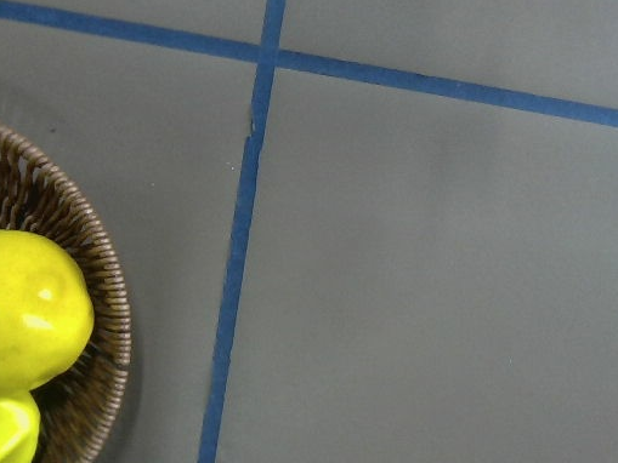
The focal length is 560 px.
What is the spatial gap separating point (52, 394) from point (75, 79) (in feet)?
0.572

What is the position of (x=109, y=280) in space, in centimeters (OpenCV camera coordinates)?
(-9.7, 2.4, 27.6)

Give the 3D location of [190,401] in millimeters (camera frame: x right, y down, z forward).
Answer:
(-69, 99, 326)

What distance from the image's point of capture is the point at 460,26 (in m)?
0.321

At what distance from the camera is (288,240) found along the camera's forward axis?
324mm

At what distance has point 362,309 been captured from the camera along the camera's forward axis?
0.329 metres

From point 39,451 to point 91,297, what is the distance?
0.291ft

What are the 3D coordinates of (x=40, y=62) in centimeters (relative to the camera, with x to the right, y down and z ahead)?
(-14.6, -9.2, 30.9)

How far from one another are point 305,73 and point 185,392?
0.196 metres

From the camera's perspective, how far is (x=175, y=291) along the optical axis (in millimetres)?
321

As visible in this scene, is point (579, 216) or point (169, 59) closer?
point (169, 59)

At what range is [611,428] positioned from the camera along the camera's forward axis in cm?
34.3

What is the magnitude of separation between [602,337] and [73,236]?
312mm

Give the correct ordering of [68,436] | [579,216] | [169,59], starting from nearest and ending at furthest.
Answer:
[68,436] < [169,59] < [579,216]

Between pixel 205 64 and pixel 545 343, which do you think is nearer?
pixel 205 64

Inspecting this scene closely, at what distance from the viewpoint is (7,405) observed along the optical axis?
27.1 cm

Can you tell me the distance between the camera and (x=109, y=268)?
275 millimetres

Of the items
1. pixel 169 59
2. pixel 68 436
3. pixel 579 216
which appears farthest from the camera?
pixel 579 216

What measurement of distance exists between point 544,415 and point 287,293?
0.576ft

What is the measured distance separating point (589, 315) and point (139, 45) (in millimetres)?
307

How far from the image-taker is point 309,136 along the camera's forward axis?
1.052ft

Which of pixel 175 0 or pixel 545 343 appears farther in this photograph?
pixel 545 343

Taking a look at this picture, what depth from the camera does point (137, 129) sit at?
31.4 cm
